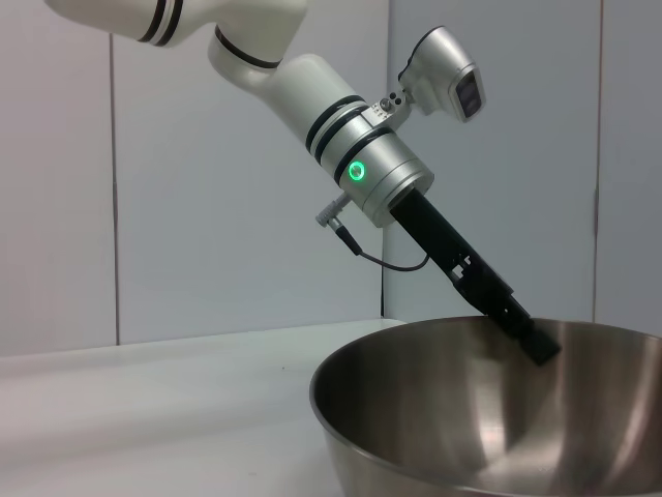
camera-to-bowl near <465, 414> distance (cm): 41.5
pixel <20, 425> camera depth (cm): 52.2
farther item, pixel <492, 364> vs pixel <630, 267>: pixel <630, 267>
